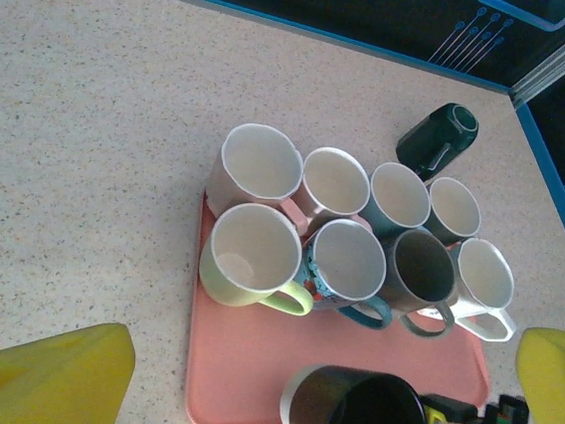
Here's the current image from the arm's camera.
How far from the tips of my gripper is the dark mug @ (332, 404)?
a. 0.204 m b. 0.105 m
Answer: a. 0.204 m
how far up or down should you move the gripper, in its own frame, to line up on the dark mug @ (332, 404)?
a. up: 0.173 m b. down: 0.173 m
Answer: b. down: 0.173 m
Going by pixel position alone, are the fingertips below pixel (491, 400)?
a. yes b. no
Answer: b. no
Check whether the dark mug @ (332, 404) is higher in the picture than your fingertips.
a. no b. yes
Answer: a. no
